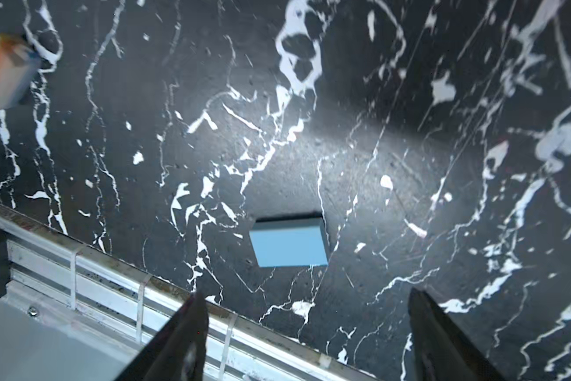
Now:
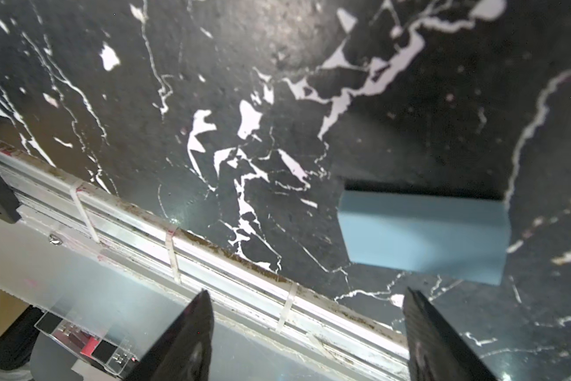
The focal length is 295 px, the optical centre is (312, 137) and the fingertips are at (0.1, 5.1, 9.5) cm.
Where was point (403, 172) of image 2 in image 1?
[280, 208]
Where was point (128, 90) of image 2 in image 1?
[143, 175]
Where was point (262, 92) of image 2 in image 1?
[214, 171]
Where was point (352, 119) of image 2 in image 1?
[254, 182]
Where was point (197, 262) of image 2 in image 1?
[160, 311]
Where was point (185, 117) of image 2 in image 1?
[173, 188]
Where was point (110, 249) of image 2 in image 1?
[82, 315]
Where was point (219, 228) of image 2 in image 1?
[182, 269]
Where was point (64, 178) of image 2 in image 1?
[67, 245]
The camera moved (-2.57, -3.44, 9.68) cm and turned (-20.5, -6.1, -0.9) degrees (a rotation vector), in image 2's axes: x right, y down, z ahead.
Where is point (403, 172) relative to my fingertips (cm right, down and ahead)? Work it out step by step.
Same point in image 1: (280, 208)
Lens distortion: small
Without the rotation = (280, 208) rotated by (20.5, 6.1, 0.9) degrees = (312, 101)
Shift in x = 312 − 403 = -91 px
Pixels from centre = 312 − 312 = 0 px
Depth = (focal length × move right − pixels from centre × move ahead) / shift = (295 × (-2.57) − 0 × 9.68) / (-91) = (-758.15 − 0) / (-91) = -758.15 / (-91) = 8.3 cm
Right of the camera = (x − centre x) × depth / focal length = (403 − 312) × 8.3 / 295 = 2.6 cm
Down from the camera = (y − centre y) × depth / focal length = (172 − 137) × 8.3 / 295 = 1.0 cm
Offset = (right, down, depth) − fingertips = (2.6, 1.0, 8.3) − (0.1, 5.1, 9.5) = (2.5, -4.1, -1.2) cm
Would the fingertips close on that exact spot? no
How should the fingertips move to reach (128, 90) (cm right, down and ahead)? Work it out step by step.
Same point in image 1: (143, 175)
Lens distortion: small
Without the rotation = (143, 175) rotated by (20.5, 6.1, 0.9) degrees = (180, 66)
Shift in x = 180 − 128 = 52 px
Pixels from centre = 180 − 312 = -132 px
Depth = (focal length × move right − pixels from centre × move ahead) / shift = (295 × (-2.57) − (-132) × 9.68) / 52 = (-758.15 − (-1277.76)) / 52 = 519.61 / 52 = 10.0 cm
Right of the camera = (x − centre x) × depth / focal length = (128 − 312) × 10.0 / 295 = -6.2 cm
Down from the camera = (y − centre y) × depth / focal length = (90 − 137) × 10.0 / 295 = -1.6 cm
Offset = (right, down, depth) − fingertips = (-6.2, -1.6, 10.0) − (0.1, 5.1, 9.5) = (-6.3, -6.7, 0.5) cm
Would the fingertips close on that exact spot? no
